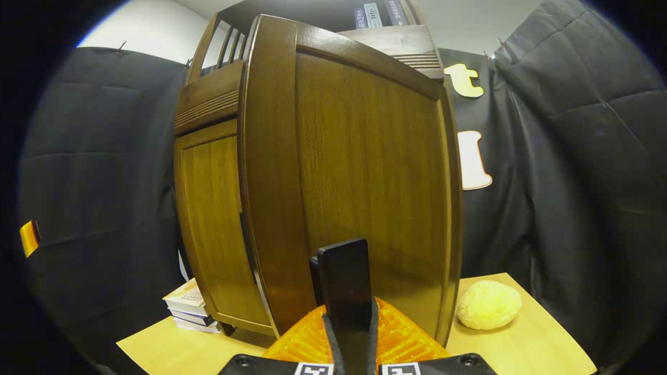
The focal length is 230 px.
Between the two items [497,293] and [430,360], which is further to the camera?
[497,293]

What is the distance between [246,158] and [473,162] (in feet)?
3.672

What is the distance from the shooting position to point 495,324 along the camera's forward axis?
367 millimetres

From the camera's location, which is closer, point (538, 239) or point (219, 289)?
point (219, 289)

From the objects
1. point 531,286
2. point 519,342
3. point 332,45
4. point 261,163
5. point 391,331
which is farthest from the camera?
point 531,286

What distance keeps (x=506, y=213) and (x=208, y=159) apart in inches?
49.54

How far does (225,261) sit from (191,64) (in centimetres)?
58.2

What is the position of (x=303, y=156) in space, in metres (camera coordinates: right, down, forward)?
(-0.021, -0.024, 0.155)

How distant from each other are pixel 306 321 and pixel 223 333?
0.643m

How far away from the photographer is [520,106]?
0.787m

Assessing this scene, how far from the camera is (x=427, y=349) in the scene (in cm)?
6.7

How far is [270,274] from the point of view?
128 mm

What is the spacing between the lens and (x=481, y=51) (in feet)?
3.392

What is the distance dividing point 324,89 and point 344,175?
0.259 feet

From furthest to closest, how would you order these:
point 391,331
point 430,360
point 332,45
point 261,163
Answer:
point 332,45 > point 261,163 > point 391,331 > point 430,360

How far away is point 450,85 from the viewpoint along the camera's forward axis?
1.018m

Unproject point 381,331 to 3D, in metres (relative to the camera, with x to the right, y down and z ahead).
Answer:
(0.022, 0.078, 0.088)

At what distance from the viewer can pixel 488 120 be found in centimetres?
95.8

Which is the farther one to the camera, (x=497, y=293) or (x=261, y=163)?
(x=497, y=293)

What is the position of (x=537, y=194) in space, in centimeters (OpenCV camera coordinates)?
(86.5, 1.4, 69.4)

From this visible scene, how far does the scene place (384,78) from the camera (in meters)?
0.206

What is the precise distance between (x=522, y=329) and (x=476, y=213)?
2.408ft

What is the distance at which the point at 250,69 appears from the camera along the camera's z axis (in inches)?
4.80
